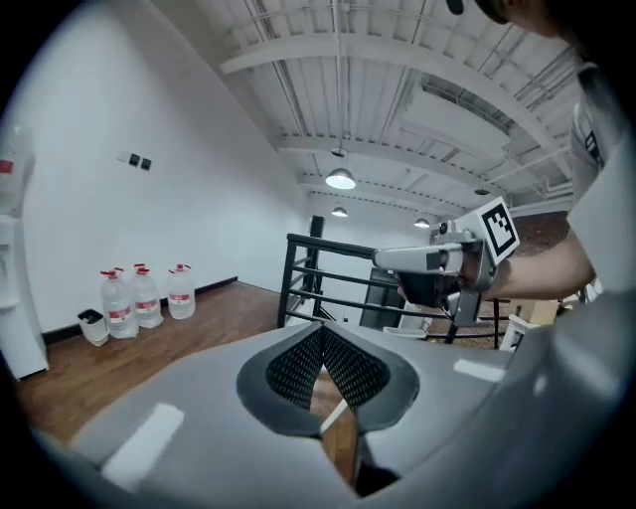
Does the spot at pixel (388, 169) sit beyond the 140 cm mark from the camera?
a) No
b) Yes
b

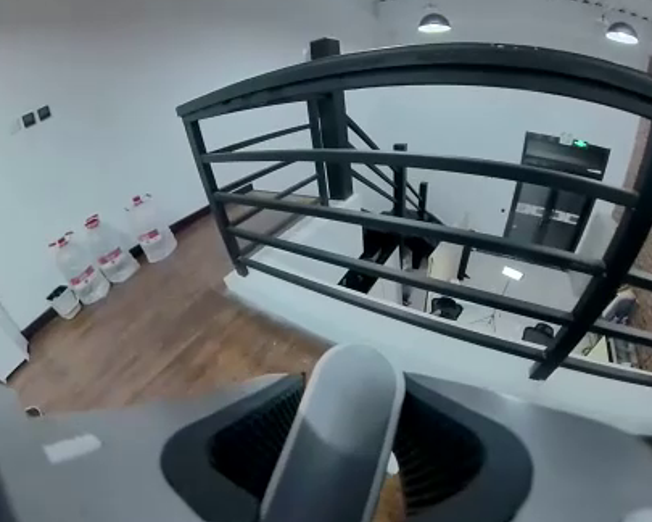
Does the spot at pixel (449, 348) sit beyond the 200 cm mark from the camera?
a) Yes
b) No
b

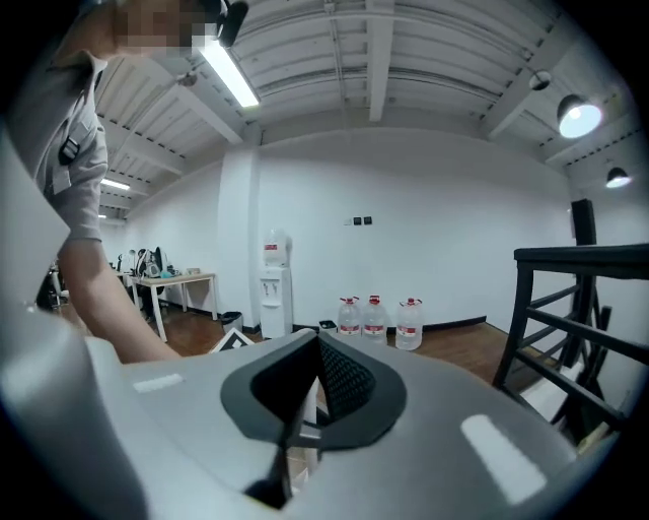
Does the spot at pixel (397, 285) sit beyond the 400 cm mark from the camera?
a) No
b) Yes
a

